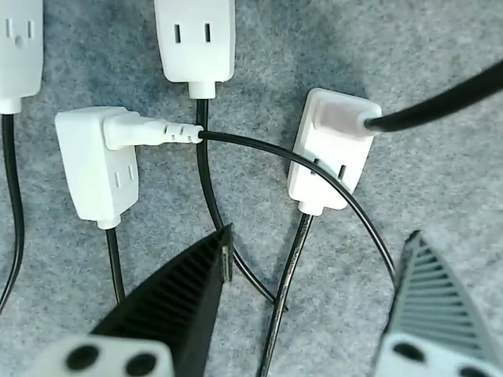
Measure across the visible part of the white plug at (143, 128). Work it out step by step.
Real size ≈ 4.5 cm
Endpoints: (103, 132), (192, 124)
Size in the image = √((192 - 103)² + (132 - 124)²) = 89 px
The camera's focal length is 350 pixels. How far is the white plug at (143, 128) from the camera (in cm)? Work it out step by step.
Distance from the camera = focal length · real size / size in the image = 350 · 4.5 / 89 = 17.7 cm
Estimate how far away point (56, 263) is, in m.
0.24
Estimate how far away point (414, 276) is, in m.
0.10
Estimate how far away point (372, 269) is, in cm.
20.4
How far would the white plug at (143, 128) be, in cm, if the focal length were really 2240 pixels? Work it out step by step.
Distance from the camera = focal length · real size / size in the image = 2240 · 4.5 / 89 = 113.3 cm
